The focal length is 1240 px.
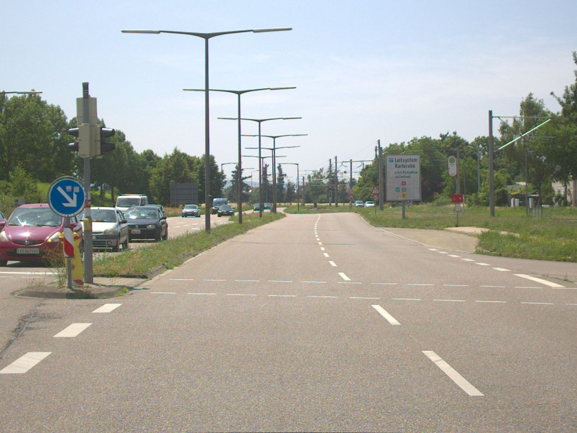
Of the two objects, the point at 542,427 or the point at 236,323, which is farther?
the point at 236,323

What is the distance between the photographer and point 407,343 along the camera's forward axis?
13451 mm

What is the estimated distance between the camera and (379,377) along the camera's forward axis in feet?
35.3

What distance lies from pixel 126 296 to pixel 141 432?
11882 millimetres

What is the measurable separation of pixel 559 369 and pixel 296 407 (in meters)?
3.27

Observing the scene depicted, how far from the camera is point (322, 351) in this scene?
12.6m

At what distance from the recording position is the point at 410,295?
67.7 feet

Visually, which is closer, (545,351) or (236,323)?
(545,351)

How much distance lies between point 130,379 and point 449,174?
6466 centimetres

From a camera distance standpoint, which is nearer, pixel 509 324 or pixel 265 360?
pixel 265 360

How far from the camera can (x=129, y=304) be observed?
718 inches

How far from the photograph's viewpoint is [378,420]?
28.5 ft

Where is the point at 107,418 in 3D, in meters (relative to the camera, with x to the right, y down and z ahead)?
(-1.28, 1.42, 8.76)

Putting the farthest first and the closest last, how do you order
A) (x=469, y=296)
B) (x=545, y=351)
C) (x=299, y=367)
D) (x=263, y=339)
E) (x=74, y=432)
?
(x=469, y=296)
(x=263, y=339)
(x=545, y=351)
(x=299, y=367)
(x=74, y=432)

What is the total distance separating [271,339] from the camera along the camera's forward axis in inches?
542

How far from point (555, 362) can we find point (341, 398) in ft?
10.3

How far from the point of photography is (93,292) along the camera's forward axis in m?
20.0

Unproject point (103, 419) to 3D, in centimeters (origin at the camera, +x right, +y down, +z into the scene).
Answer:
(-131, 143, 873)

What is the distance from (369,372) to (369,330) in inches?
145

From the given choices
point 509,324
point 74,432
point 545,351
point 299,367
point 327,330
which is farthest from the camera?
point 509,324

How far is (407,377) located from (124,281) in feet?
44.4

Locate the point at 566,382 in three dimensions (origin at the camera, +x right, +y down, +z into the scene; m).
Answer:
(2.38, 1.41, 10.59)

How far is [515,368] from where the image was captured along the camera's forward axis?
37.9ft
